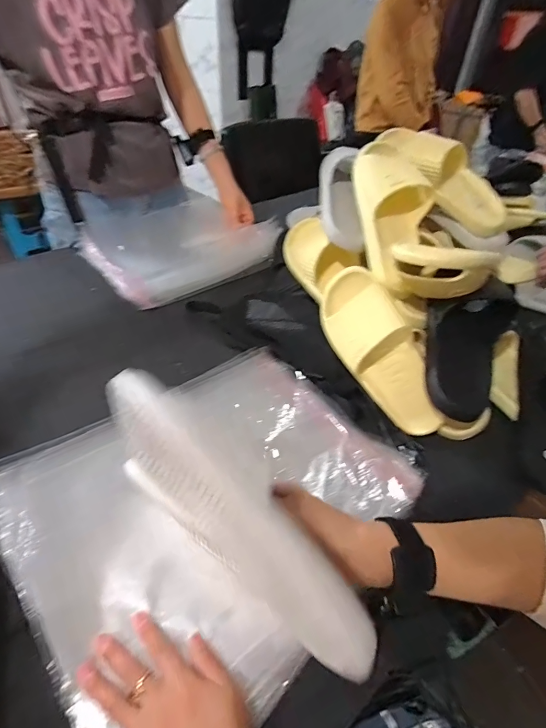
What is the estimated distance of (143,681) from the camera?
1.026 feet

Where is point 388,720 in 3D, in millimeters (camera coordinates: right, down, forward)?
(144, 443, 472)

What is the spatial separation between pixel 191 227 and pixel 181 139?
0.215m

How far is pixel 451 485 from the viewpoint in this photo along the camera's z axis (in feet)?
1.688

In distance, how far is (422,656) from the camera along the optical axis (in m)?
0.631

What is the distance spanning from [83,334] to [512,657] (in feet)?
2.937

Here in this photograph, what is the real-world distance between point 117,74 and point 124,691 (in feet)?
3.195

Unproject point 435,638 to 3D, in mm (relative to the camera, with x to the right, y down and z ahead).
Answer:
(277, 467, 645)

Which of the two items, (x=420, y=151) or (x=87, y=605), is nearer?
(x=87, y=605)

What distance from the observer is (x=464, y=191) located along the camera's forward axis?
0.657 metres

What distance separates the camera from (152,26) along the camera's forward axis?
0.799 metres

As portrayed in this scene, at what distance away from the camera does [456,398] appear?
0.471 meters

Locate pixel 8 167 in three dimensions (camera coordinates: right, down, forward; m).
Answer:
(-1.532, -1.143, 2.204)

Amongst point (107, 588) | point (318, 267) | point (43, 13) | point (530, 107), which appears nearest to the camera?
point (107, 588)

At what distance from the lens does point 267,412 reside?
50.7 cm

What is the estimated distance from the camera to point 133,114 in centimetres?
83.1

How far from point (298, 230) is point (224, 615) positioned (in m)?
0.572

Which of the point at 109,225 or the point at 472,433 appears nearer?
the point at 472,433

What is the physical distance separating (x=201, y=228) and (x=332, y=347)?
67.7cm

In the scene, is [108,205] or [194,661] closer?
[194,661]

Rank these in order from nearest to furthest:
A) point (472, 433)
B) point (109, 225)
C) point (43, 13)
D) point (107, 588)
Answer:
point (107, 588) → point (472, 433) → point (43, 13) → point (109, 225)

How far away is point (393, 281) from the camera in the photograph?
21.42 inches

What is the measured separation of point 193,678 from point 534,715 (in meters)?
0.574
